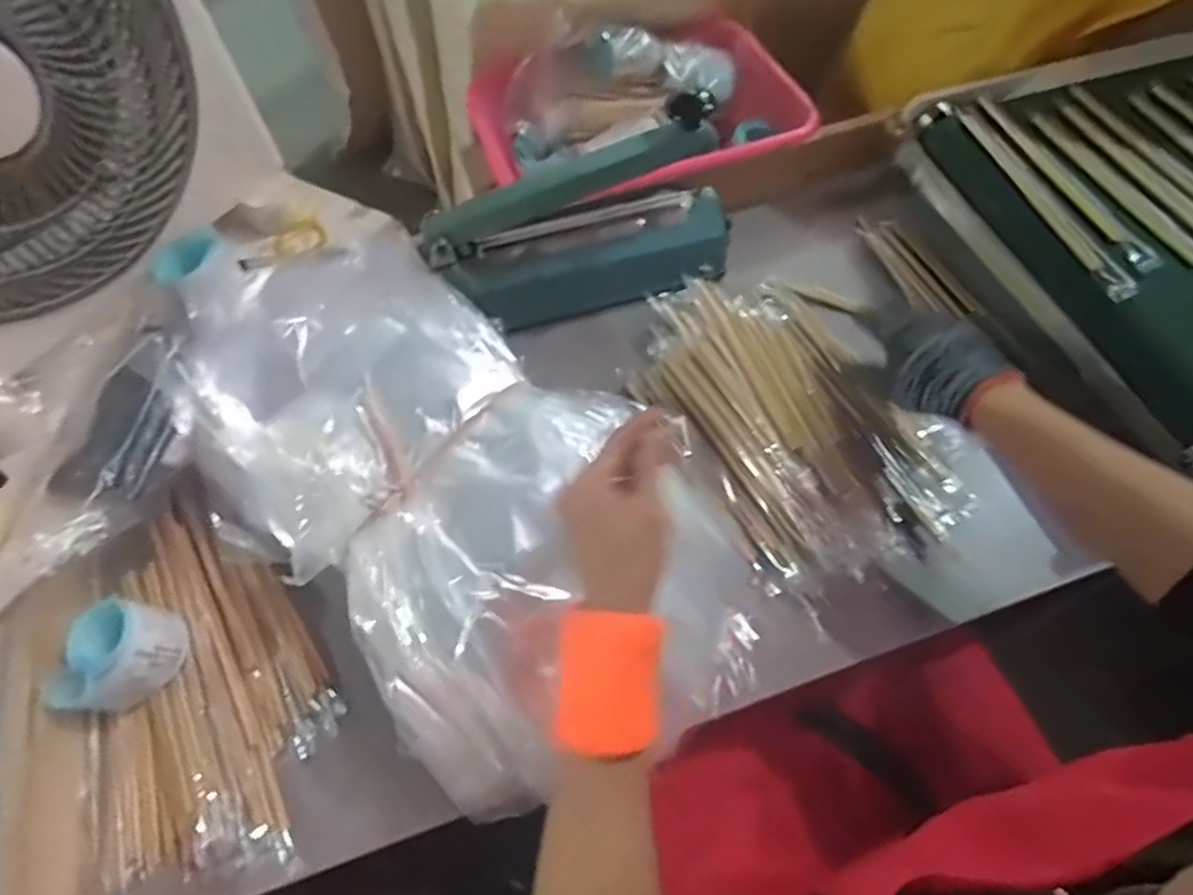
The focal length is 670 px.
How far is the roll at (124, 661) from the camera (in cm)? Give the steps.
Edges: (43, 703), (184, 620)
Physical size ≈ 12.0 cm
Size in the image = √((184 - 43)² + (703 - 620)²) = 164 px
Distance = focal length × physical size / size in the image = 670 × 12.0 / 164 = 49.0 cm
